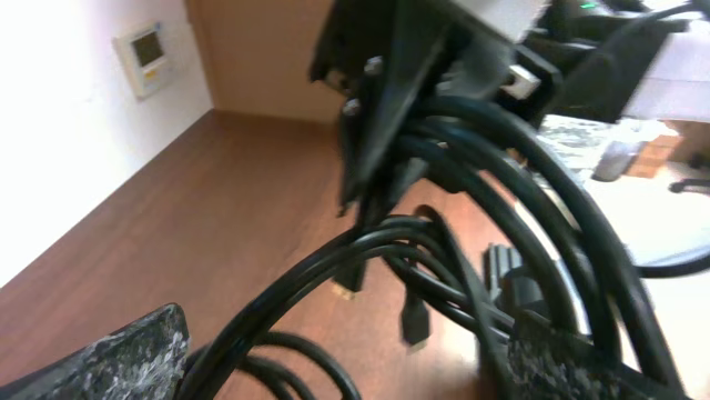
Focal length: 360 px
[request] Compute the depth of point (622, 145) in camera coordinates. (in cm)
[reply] 183.8 centimeters
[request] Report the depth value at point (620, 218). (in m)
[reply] 1.711 meters
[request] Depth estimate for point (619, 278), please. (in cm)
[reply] 8.1 centimeters
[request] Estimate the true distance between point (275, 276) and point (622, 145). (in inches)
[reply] 78.9 inches
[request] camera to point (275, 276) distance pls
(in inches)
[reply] 23.0 inches
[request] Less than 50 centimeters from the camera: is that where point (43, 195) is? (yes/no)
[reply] No
